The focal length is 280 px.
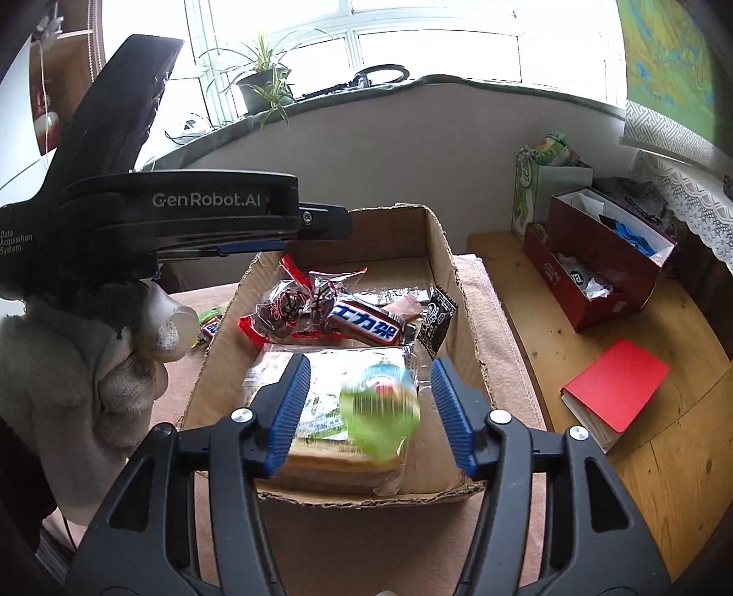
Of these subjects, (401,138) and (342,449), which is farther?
(401,138)

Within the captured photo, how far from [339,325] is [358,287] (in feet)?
0.301

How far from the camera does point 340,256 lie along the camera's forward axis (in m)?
0.320

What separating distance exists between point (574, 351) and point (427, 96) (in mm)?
637

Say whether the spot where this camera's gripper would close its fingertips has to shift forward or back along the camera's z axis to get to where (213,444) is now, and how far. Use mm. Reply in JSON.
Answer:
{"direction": "back", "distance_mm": 70}

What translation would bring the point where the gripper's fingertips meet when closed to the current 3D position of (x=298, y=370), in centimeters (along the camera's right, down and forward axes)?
(-2.7, -0.6, -2.8)

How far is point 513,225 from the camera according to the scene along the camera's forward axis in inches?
29.45

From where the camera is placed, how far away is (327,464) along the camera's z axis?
133 millimetres

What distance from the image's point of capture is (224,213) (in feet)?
0.240

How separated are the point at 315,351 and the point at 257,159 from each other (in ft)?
2.042

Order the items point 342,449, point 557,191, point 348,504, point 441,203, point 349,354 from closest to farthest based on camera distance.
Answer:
point 348,504
point 342,449
point 349,354
point 557,191
point 441,203

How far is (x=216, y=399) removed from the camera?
162mm

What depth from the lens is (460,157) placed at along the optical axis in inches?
25.08

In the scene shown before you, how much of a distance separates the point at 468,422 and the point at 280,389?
0.203 feet

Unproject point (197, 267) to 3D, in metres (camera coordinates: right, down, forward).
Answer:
(-0.582, -0.076, 0.835)

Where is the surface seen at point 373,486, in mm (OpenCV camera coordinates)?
(3, 106, 126)

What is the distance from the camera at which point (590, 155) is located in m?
0.584

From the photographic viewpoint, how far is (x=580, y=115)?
1.672 feet

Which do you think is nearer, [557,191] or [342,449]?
[342,449]

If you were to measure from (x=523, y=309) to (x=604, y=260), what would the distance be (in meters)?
0.217

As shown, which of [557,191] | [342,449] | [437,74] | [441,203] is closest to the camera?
[342,449]

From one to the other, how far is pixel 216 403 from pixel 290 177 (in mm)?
158

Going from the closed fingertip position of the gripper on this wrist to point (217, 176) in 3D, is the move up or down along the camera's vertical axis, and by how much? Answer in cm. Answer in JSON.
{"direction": "up", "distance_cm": 7.0}

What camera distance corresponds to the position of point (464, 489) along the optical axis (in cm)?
9.0

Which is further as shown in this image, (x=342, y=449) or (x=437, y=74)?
(x=437, y=74)

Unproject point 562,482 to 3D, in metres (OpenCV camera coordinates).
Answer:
(0.052, 0.052, 0.049)

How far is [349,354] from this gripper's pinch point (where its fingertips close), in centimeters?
5.7
